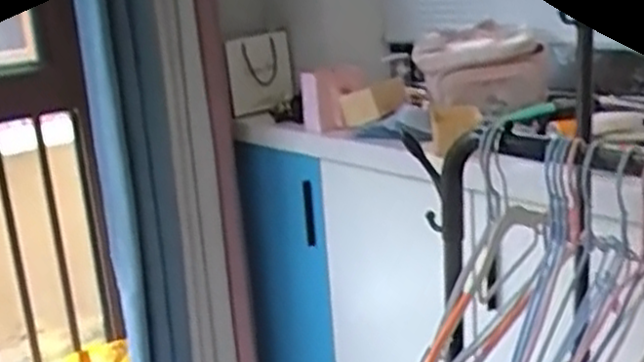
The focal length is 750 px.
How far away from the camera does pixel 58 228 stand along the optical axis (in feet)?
6.02

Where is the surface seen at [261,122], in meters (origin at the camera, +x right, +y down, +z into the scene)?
(-0.140, -0.136, 1.748)

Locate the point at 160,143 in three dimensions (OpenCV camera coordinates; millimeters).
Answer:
(-350, -80, 1622)

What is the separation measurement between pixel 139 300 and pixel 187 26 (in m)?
0.66

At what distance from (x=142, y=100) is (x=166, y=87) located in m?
0.06

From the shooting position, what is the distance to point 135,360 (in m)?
1.90

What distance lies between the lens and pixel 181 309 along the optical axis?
1813mm

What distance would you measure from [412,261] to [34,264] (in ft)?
3.14

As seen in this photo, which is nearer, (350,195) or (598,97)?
(598,97)

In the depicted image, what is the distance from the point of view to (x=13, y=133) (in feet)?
6.40

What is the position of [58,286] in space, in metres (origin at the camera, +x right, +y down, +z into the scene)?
(-0.721, 0.288, 2.037)

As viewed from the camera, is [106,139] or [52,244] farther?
[52,244]

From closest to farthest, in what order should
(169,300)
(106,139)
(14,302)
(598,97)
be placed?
(598,97), (106,139), (169,300), (14,302)

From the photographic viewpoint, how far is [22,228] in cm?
181.6

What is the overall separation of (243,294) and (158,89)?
1.890ft

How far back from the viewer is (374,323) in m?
1.75

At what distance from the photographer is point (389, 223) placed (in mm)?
1664

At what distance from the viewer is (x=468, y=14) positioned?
1.50 metres

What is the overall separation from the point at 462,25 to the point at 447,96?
0.19 meters

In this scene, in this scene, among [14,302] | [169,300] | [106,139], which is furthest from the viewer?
[14,302]

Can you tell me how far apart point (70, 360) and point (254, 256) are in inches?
25.58

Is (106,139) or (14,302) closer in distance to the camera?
(106,139)

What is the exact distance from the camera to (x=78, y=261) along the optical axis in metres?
2.05
